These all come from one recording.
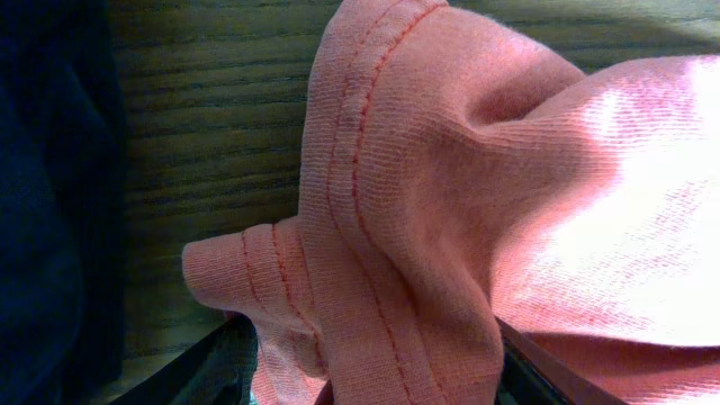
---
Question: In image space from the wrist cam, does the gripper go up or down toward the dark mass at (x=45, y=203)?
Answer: up

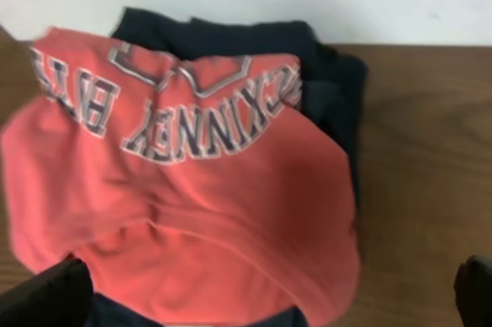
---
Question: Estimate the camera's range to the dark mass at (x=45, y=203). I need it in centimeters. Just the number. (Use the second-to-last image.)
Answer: 5.8

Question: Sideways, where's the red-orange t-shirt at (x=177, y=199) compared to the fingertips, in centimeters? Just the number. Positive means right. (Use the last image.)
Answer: -7.1

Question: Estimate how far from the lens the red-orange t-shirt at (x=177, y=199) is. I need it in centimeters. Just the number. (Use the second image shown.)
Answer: 28.4

